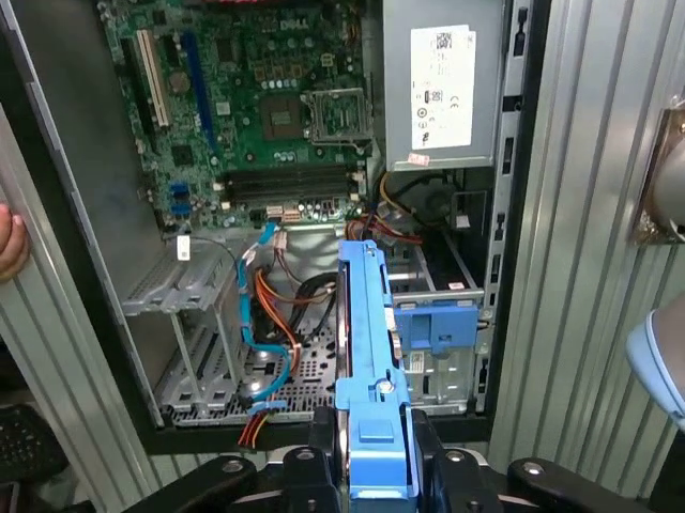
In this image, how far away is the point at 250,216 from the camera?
1.556 feet

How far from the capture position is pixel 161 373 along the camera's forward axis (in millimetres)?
452

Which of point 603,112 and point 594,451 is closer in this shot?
point 603,112

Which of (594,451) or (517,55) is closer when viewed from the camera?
(517,55)

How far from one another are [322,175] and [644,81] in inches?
13.69

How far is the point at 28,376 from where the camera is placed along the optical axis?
0.62 meters

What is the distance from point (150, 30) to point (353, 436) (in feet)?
1.40

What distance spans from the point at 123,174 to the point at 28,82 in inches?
5.70

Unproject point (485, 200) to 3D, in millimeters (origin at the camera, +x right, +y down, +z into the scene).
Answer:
(111, -48, 327)

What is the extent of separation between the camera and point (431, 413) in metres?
0.41

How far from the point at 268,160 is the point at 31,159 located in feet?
0.70

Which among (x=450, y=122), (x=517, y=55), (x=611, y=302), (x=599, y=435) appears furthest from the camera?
(x=599, y=435)

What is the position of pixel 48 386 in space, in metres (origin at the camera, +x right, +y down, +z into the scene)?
(-0.442, 0.187, 0.629)

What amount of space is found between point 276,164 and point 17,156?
296 mm

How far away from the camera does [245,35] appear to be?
0.40m

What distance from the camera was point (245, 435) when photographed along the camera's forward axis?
415 mm

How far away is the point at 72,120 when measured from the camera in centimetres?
33.1

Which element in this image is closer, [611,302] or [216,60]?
[216,60]

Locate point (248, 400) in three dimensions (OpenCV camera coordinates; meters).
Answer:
(-0.098, 0.145, 0.440)

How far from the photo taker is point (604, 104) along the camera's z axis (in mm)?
442

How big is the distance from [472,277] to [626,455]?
1.800 feet

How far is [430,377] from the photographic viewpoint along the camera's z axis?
404 millimetres

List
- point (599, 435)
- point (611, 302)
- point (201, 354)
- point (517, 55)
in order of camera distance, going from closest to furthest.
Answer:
point (517, 55), point (201, 354), point (611, 302), point (599, 435)
